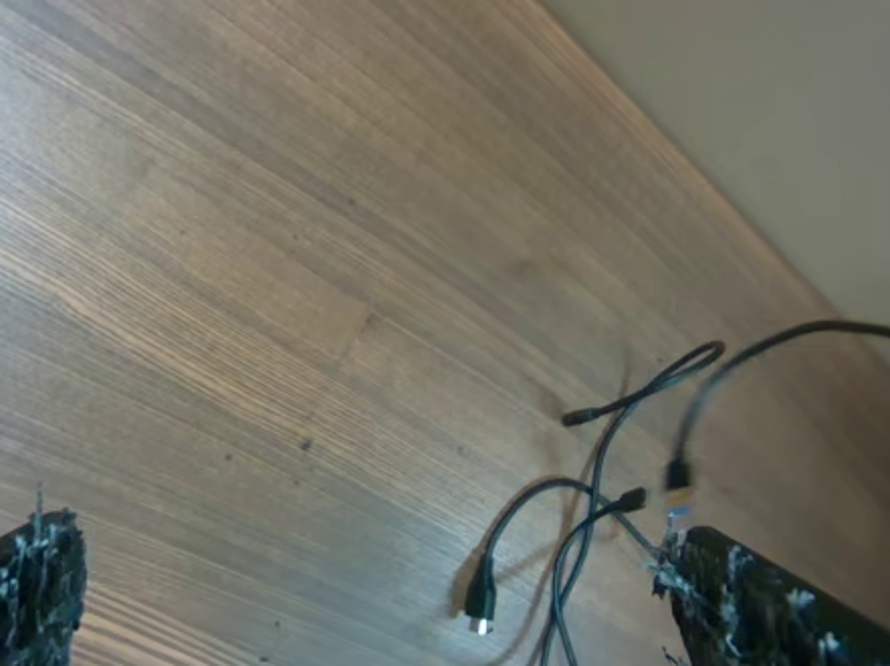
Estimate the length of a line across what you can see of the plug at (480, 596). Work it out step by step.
True size ~ 5.6 cm
Edges: (480, 558), (480, 634)
Size in pixels = 634 - 558 = 76 px
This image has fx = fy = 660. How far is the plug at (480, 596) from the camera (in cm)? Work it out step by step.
Distance = focal length * true size / size in pixels = 660 * 5.6 / 76 = 48.6 cm
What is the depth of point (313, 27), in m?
0.427
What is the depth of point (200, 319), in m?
0.392
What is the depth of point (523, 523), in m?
0.496
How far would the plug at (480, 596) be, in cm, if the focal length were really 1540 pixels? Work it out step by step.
Distance = focal length * true size / size in pixels = 1540 * 5.6 / 76 = 113.5 cm
